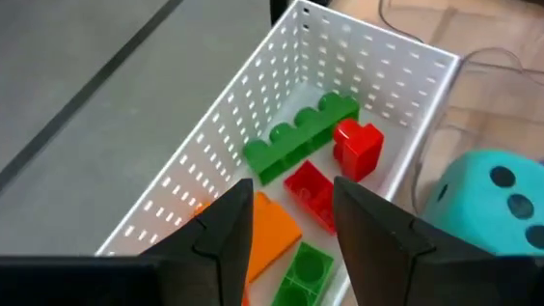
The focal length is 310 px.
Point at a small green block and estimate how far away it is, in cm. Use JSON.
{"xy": [297, 141], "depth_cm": 30.8}
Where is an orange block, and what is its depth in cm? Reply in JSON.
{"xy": [278, 233], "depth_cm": 27.2}
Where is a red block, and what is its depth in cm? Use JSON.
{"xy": [359, 140], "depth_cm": 27.0}
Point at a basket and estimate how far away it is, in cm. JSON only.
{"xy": [325, 53], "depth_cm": 31.1}
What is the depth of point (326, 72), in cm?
33.6
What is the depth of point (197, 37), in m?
1.580
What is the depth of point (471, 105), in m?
0.345
